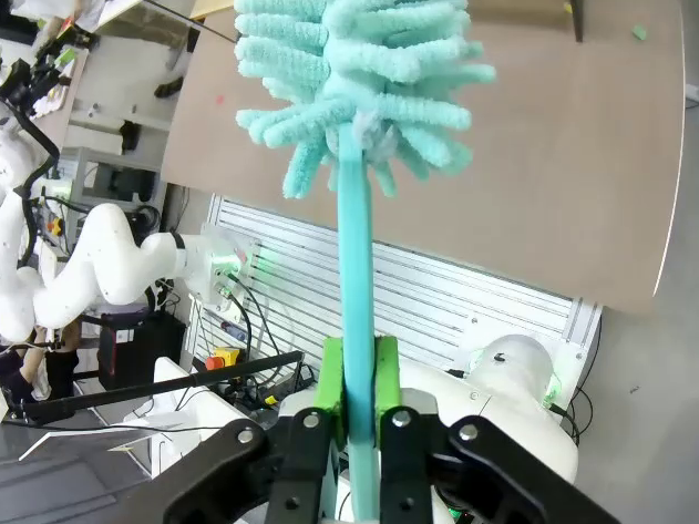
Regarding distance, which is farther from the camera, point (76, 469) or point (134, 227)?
point (76, 469)

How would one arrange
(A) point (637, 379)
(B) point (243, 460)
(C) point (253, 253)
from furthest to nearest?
(A) point (637, 379), (C) point (253, 253), (B) point (243, 460)

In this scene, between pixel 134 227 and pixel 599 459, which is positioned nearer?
pixel 599 459

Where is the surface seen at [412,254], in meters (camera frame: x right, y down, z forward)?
(0.128, -0.016, 0.801)

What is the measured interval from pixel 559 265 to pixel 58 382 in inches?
114.05

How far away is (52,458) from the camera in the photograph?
8.951ft

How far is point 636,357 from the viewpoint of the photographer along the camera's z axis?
112.9cm

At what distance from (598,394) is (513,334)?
33.79 inches

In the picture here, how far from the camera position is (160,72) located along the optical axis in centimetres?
273.7

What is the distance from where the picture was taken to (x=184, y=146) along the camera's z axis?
3.283 ft

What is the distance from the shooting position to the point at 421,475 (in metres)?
0.080

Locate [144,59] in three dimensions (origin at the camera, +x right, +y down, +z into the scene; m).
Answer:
(-1.821, -1.816, 2.920)

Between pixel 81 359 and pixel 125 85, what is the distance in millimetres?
2443

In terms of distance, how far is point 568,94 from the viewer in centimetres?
51.5

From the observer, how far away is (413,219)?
0.656 metres

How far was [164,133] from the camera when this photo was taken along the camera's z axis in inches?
103.22

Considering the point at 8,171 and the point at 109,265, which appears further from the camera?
the point at 109,265

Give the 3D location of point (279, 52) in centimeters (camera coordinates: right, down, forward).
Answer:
(-2.2, -6.5, 11.1)

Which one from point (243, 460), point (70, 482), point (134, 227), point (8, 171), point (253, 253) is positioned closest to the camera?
point (243, 460)

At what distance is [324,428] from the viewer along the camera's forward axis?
0.319 ft

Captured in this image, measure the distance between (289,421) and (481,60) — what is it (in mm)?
660

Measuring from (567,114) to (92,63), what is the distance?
16.812ft

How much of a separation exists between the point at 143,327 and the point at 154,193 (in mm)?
863
